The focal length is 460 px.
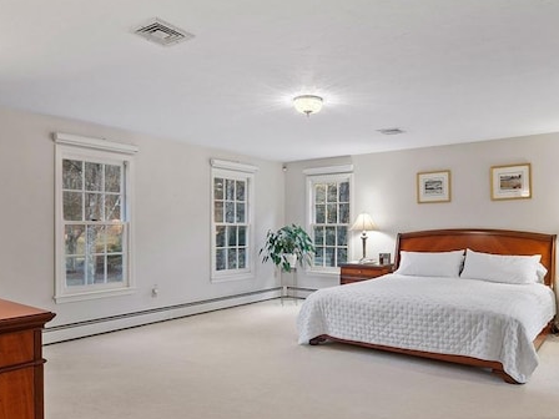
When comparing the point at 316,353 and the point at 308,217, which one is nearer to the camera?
the point at 316,353

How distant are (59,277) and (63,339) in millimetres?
657

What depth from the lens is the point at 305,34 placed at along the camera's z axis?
9.09 ft

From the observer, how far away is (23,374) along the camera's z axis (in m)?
1.36

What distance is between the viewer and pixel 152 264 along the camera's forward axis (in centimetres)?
594

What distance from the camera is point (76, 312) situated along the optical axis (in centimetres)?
515

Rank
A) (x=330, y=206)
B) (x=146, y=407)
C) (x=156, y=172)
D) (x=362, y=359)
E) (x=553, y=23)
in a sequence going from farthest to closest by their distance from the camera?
(x=330, y=206), (x=156, y=172), (x=362, y=359), (x=146, y=407), (x=553, y=23)

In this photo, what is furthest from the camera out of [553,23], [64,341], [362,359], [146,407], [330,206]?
[330,206]

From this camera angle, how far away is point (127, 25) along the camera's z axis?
2717mm

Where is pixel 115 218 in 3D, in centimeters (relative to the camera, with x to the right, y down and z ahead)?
(-193, 11, 562)

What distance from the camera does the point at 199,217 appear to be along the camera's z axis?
6543 mm

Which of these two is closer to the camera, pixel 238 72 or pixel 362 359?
pixel 238 72

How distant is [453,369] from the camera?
12.7ft

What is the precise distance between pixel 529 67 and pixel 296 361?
10.0ft

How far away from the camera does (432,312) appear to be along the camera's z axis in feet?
13.1

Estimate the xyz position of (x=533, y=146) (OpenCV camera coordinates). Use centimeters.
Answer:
(316, -78, 559)

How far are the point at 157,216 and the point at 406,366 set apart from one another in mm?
3573

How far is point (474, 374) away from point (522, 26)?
268 centimetres

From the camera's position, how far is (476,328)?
148 inches

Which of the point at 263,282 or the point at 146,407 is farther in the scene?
the point at 263,282

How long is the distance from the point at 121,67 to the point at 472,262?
439cm

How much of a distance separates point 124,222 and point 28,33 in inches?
121

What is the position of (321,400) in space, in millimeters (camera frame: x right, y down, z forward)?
(296, 1347, 3215)
